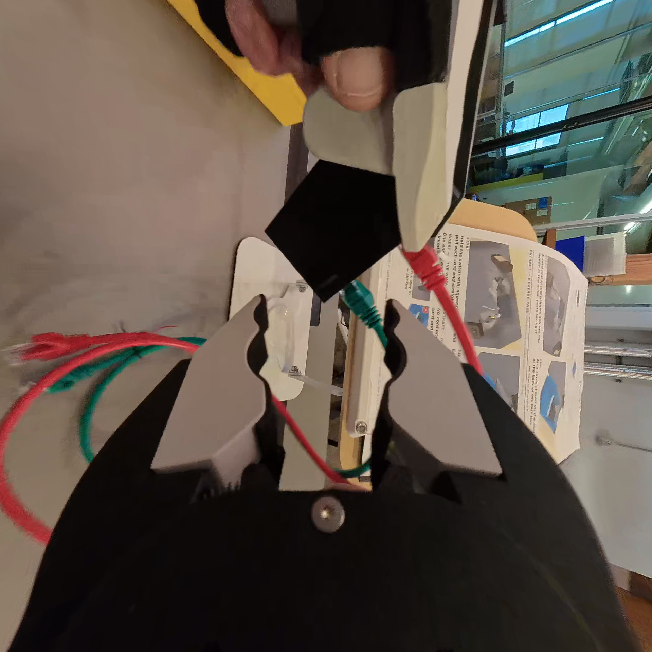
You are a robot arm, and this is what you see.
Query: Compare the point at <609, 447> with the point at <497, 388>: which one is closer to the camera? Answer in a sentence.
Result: The point at <497, 388> is in front.
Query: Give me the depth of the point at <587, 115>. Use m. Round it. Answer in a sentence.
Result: The depth is 1.2 meters.
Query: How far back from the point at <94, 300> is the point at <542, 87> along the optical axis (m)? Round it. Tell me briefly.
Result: Around 4.5 meters deeper.
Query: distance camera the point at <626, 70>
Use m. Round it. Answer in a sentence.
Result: I'd say 4.3 meters.
